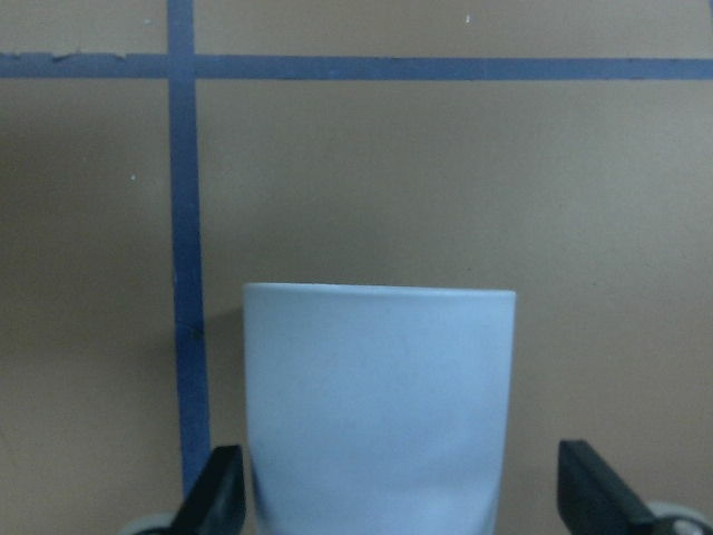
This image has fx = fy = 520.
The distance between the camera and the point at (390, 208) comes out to 20.6 centimetres.
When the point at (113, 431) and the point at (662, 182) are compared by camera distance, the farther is the point at (662, 182).
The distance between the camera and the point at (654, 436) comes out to 21.1 centimetres.
